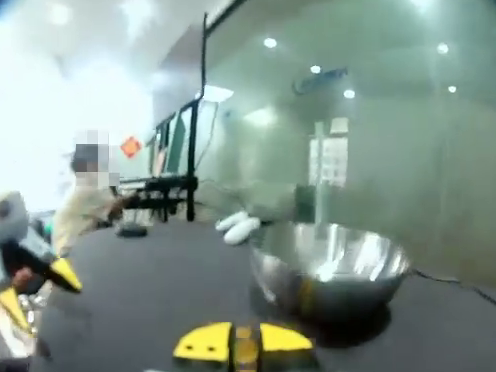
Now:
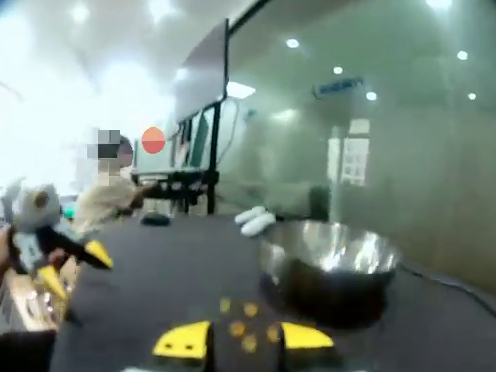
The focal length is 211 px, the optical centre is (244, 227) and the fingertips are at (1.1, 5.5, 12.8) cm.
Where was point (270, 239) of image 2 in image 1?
[261, 247]
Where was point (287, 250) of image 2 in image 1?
[282, 258]
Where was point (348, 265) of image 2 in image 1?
[349, 270]
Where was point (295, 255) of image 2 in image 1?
[291, 263]
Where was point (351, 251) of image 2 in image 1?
[351, 255]
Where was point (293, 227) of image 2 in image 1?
[287, 232]
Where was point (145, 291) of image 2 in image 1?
[124, 314]
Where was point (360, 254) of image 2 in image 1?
[361, 257]
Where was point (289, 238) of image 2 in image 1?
[283, 244]
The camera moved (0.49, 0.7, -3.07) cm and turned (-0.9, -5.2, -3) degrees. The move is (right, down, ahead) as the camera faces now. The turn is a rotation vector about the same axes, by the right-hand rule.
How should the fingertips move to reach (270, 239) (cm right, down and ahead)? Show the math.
Match in image 1: (261, 247)
Lens distortion: small
Corrected for the turn = (261, 247) rotated by (0.9, 5.2, 3) degrees = (279, 245)
Disparity in x = 279 - 270 = 9 px, too small to triangulate
Estimated depth ~ 30.8 cm
Right of the camera = (x - centre x) * depth / focal length = (270 - 244) * 30.8 / 211 = 3.8 cm
Down from the camera = (y - centre y) * depth / focal length = (239 - 227) * 30.8 / 211 = 1.8 cm
Offset = (right, down, depth) - fingertips = (3.8, 1.8, 30.8) - (1.1, 5.5, 12.8) = (2.7, -3.7, 18.0) cm
Would the fingertips close on that exact spot? no
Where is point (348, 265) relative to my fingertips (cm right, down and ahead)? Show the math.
Match in image 1: (349, 270)
Lens distortion: too large to triangulate
Estimated depth ~ 29.7 cm
Right of the camera ~ 16.2 cm
Down from the camera ~ 5.9 cm
Offset = (right, down, depth) - fingertips = (16.2, 5.9, 29.7) - (1.1, 5.5, 12.8) = (15.1, 0.4, 16.9) cm
Would the fingertips close on that exact spot? no
